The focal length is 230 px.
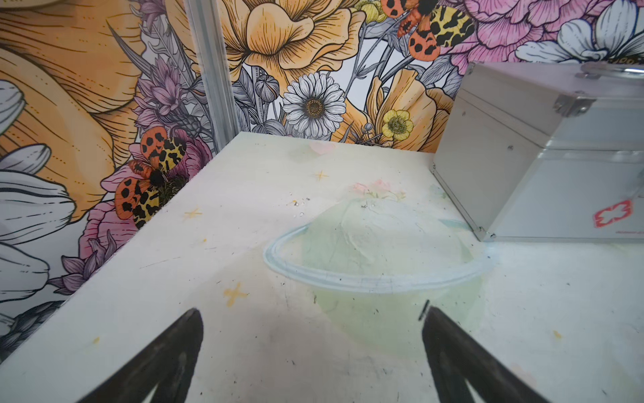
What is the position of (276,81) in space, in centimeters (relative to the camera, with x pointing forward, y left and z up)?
(44.7, 7.4, 20.7)

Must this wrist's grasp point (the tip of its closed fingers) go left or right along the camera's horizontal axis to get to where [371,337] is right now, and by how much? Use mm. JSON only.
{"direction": "right", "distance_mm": 50}

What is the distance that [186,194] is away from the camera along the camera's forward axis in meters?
0.333

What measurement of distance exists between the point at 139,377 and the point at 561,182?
13.43 inches

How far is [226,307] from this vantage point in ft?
0.698

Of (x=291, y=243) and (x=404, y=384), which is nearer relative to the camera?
(x=404, y=384)

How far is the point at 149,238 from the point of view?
10.64 inches

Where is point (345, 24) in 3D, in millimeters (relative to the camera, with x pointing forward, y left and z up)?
(374, -53, 262)

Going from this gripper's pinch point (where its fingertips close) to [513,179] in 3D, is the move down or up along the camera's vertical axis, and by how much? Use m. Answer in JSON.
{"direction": "up", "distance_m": 0.065}

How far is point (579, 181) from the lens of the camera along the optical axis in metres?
0.223

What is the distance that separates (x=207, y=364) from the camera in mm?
179

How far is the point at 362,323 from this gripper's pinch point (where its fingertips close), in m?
0.132

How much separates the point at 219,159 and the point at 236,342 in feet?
0.980

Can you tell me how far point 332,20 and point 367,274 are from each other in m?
0.374

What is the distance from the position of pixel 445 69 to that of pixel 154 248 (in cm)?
49.2

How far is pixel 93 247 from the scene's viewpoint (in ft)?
0.892

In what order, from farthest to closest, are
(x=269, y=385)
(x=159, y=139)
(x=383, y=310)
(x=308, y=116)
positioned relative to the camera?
(x=308, y=116) → (x=159, y=139) → (x=383, y=310) → (x=269, y=385)

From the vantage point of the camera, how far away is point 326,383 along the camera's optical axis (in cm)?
17.2

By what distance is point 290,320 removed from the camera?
0.205m

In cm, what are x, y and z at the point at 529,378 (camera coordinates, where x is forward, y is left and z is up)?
(17.6, -16.8, -13.4)

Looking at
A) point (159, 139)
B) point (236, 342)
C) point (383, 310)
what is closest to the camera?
point (236, 342)

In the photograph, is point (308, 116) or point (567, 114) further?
point (308, 116)

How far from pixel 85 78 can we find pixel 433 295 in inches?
16.70

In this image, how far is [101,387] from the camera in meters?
0.060

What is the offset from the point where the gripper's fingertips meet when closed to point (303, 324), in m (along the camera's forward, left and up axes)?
(0.109, 0.009, -0.058)

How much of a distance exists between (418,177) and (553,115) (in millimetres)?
191
